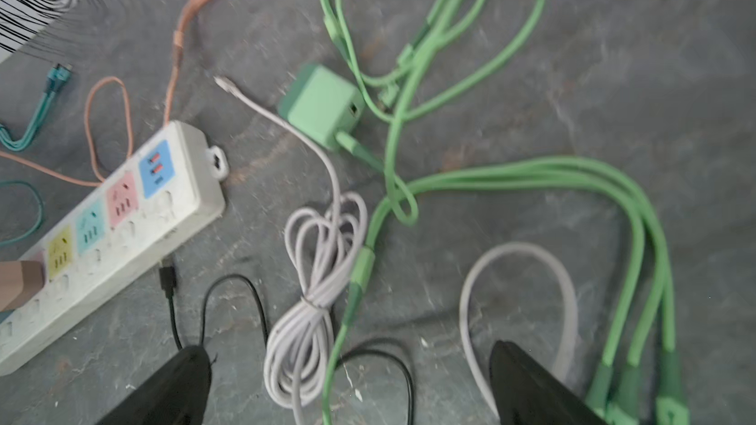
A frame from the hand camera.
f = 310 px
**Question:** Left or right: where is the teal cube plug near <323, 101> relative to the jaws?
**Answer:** left

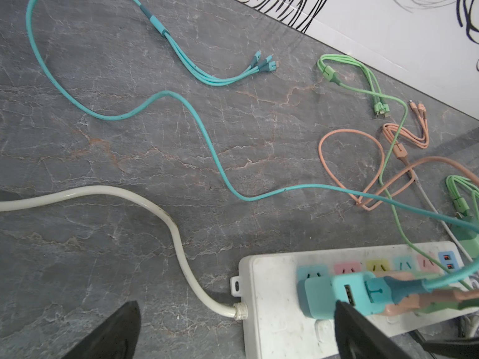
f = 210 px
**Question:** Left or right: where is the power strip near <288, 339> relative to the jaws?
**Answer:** right

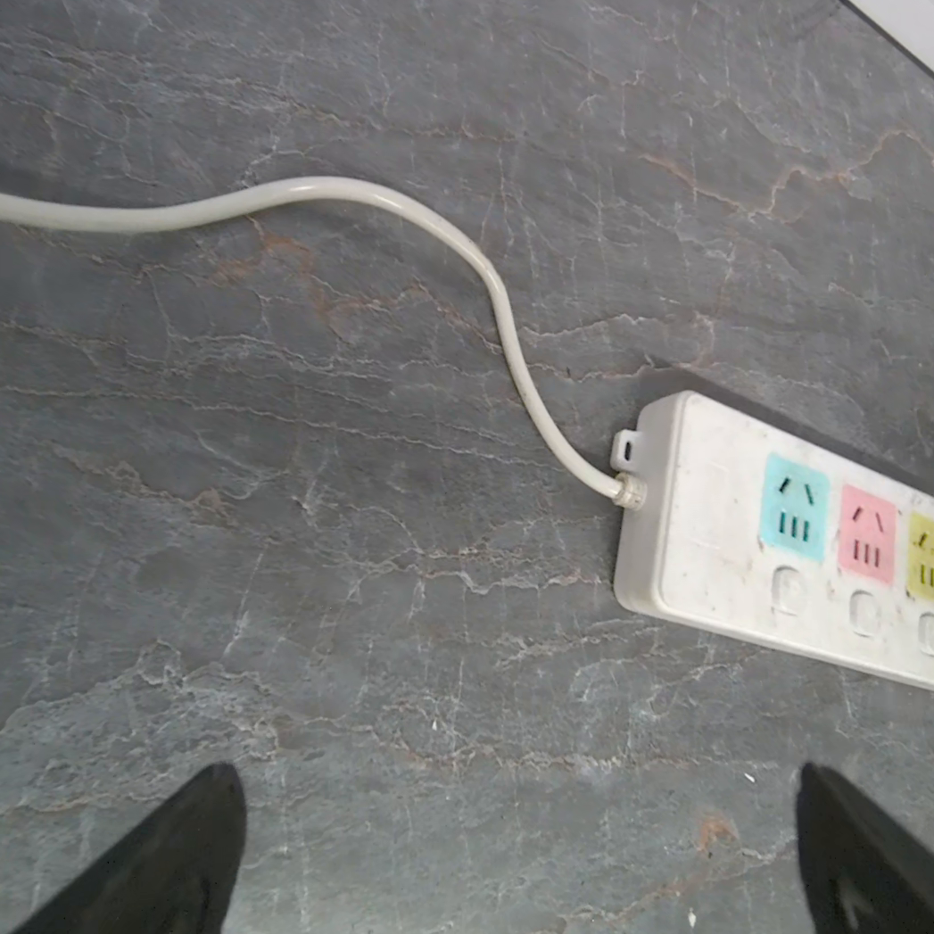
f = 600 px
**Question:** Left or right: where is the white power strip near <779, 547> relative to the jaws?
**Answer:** right

